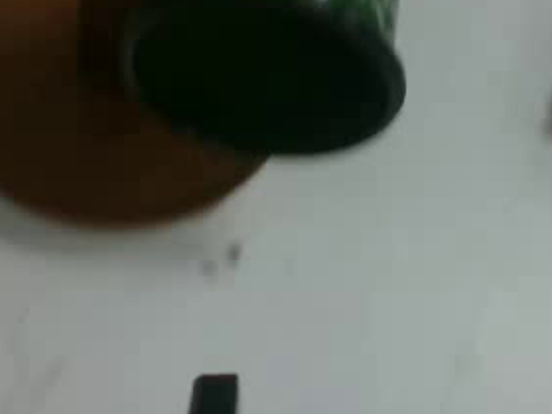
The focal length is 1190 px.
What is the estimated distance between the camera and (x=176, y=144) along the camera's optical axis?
1.495 feet

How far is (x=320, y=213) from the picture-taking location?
18.54 inches

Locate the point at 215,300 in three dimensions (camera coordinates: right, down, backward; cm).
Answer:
(-2.3, 3.6, -45.1)

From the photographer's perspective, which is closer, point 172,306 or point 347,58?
point 347,58

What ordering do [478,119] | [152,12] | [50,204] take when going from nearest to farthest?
[152,12] → [50,204] → [478,119]

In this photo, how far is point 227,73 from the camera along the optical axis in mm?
407

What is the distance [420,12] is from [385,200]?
0.290 ft

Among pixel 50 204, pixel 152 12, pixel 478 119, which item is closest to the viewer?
pixel 152 12

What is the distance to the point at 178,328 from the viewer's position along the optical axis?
0.446m

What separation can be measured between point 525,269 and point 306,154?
0.409ft

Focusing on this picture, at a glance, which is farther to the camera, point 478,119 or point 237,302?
point 478,119

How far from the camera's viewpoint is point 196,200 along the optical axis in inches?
17.73

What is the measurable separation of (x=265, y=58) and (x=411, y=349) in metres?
0.132

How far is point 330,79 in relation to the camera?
39.2cm

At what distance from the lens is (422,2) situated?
0.511m

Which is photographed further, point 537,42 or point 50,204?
point 537,42

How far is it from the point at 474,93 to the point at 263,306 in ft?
0.433

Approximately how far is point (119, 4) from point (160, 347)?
12.7 cm

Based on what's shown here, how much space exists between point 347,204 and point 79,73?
117 millimetres

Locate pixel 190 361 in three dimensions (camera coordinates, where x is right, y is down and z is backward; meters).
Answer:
(-0.032, 0.057, -0.442)

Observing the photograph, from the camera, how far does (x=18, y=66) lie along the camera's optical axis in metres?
0.457

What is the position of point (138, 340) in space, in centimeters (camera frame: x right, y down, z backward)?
(-5.1, 4.9, -44.1)

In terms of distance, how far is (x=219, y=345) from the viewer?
446 millimetres
